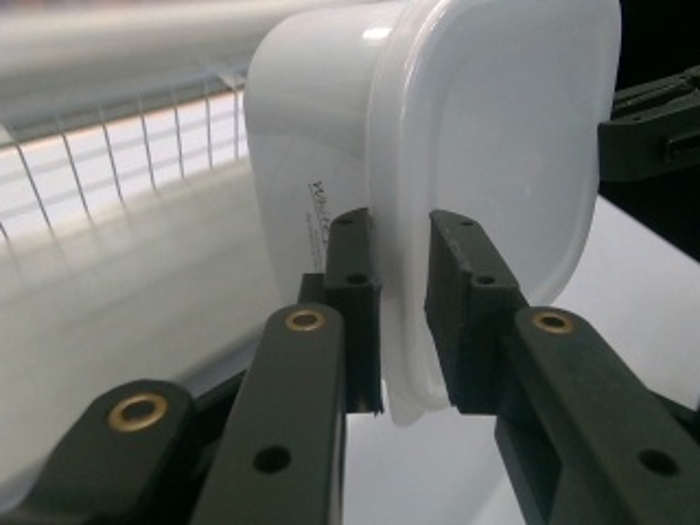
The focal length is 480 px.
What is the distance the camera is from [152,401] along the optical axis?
0.204ft

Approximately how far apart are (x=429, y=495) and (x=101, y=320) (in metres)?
0.220

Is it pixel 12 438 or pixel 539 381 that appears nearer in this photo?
pixel 539 381

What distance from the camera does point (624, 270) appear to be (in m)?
0.429

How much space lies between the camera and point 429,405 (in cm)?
15.7

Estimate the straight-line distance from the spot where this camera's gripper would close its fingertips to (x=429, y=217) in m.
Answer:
0.015

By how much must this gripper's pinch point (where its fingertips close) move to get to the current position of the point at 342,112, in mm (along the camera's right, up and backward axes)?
(-11, 37, -25)

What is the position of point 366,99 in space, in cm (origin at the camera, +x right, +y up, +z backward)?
(0.4, 4.3, -12.5)

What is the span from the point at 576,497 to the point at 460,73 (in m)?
0.107

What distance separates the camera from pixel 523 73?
5.89 inches

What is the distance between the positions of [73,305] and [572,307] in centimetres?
36.6

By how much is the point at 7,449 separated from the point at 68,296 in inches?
3.69

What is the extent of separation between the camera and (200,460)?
63 millimetres

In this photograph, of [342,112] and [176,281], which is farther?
[176,281]

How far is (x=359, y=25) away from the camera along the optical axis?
0.444 feet

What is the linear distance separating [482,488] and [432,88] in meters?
0.246

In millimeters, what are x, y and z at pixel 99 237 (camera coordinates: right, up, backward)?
(-172, 17, -334)

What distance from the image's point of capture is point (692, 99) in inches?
6.28

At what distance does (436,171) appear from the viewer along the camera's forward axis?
13.0 cm

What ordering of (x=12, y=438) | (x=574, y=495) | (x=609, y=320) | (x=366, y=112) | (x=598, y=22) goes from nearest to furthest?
(x=574, y=495) → (x=366, y=112) → (x=598, y=22) → (x=12, y=438) → (x=609, y=320)

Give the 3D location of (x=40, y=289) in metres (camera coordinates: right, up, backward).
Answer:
(-0.190, -0.017, -0.299)

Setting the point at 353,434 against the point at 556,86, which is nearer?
the point at 556,86

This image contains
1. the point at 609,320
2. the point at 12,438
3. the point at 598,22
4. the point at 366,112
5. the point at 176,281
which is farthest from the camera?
the point at 609,320

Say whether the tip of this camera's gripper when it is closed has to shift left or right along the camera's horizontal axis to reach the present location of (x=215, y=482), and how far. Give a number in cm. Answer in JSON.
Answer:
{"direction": "left", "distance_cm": 2.3}

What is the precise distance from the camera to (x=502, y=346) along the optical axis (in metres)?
0.082

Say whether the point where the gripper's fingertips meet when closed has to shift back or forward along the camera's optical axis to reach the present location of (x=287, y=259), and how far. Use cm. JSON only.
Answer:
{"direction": "forward", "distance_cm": 7.8}

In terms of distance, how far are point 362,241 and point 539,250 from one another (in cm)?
11.8
